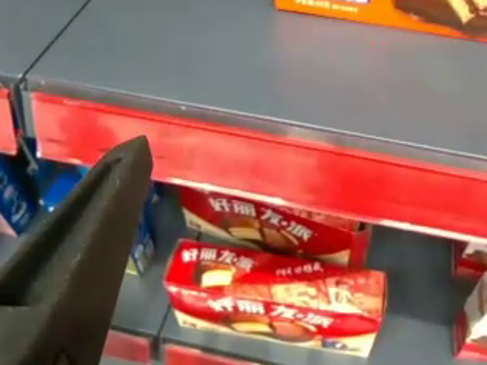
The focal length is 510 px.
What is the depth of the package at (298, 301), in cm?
55.6
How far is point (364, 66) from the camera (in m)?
0.32
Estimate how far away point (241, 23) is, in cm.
33.9
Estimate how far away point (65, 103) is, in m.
0.29
